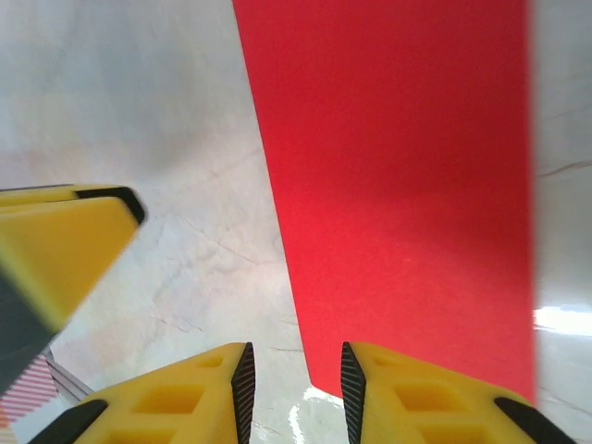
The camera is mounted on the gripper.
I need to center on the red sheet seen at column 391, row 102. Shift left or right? right
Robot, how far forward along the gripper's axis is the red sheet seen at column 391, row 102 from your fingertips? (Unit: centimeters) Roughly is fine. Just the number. 6
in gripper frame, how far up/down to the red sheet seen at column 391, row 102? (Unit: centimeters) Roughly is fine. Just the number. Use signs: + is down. -6
